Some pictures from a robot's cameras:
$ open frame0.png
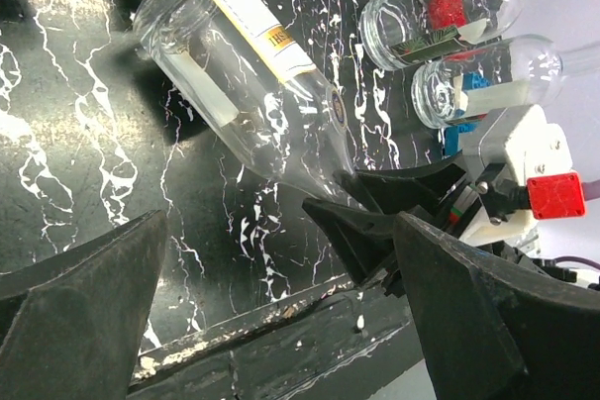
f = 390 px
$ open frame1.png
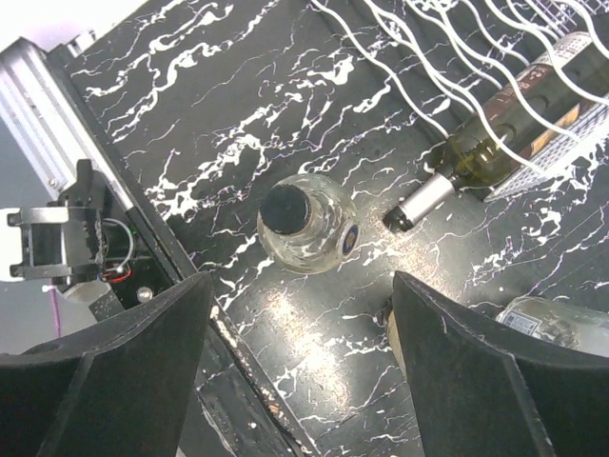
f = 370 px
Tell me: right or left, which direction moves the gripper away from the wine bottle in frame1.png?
Left
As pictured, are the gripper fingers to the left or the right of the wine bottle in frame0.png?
Right
